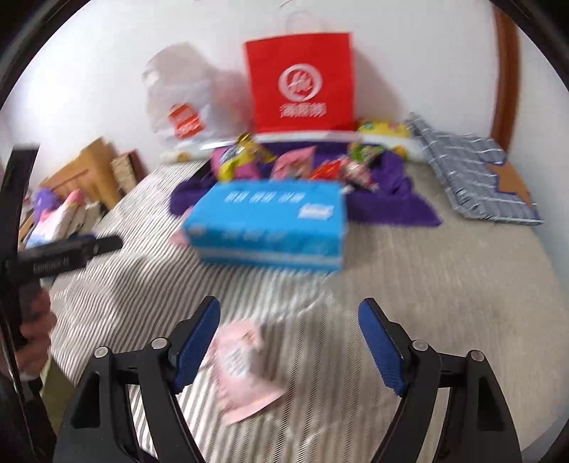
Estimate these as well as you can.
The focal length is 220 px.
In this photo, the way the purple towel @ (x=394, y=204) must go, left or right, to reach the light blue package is left.
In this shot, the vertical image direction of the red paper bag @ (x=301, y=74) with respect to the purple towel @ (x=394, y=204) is up.
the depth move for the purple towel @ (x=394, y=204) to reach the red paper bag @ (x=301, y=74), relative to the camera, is farther
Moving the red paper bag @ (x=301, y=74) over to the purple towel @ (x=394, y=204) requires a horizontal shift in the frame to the right.
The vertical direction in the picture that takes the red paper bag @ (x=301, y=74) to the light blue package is down.
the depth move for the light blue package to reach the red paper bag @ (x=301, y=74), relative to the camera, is farther
